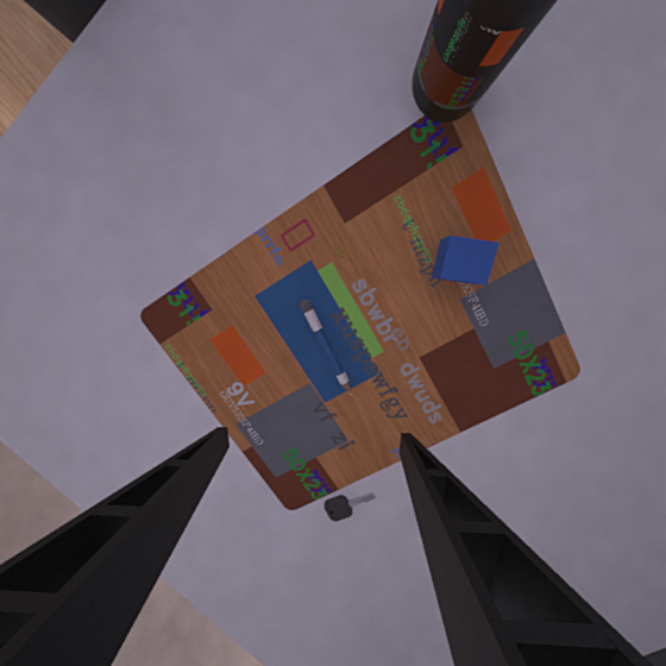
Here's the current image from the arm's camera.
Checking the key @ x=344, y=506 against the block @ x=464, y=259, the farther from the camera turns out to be the key.
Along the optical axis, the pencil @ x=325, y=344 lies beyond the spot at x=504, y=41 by 9.7 centimetres.
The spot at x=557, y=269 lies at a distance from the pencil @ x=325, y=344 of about 20.3 centimetres.
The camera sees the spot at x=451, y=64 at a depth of 13.8 centimetres.
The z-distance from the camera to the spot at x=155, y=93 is 18.6 centimetres.
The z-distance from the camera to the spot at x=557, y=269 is 20.4 centimetres.
